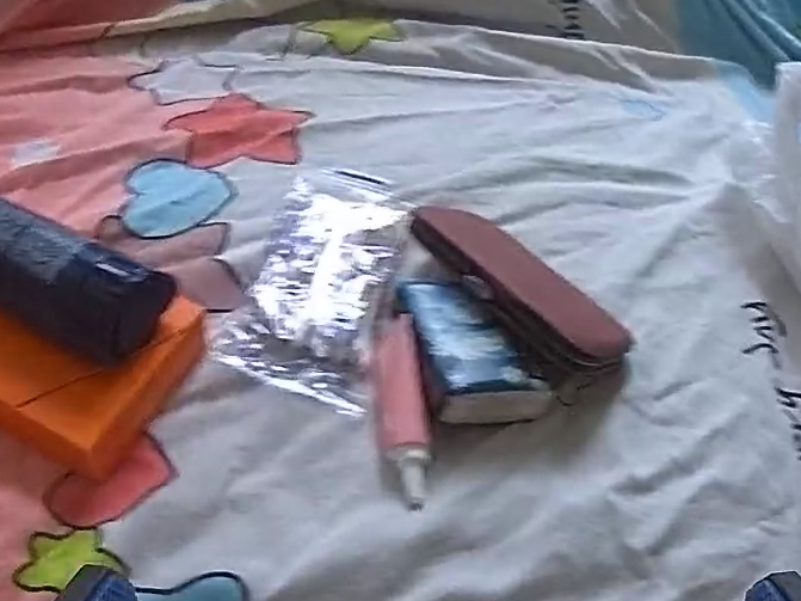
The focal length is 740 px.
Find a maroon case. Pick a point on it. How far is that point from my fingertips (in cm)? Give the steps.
Where the fingertips would meet: pixel (438, 558), depth ~ 13.1 cm
Maroon case: pixel (522, 295), depth ~ 28.8 cm
Ahead = object depth - fingertip depth = 28.8 - 13.1 = 15.7 cm
Right of the fingertips ~ 3.3 cm
Down from the fingertips ~ -6.3 cm
Straight-line distance = sqrt(ahead**2 + right**2 + down**2) = sqrt(15.7**2 + 3.3**2 + (-6.3)**2) = 17.2 cm
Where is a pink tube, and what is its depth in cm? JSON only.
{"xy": [402, 415], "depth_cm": 26.8}
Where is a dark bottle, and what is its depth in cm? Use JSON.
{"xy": [32, 268], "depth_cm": 23.2}
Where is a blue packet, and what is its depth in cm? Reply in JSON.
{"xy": [468, 355], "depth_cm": 27.8}
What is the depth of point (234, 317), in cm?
30.0
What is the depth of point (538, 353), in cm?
28.8
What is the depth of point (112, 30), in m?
0.428
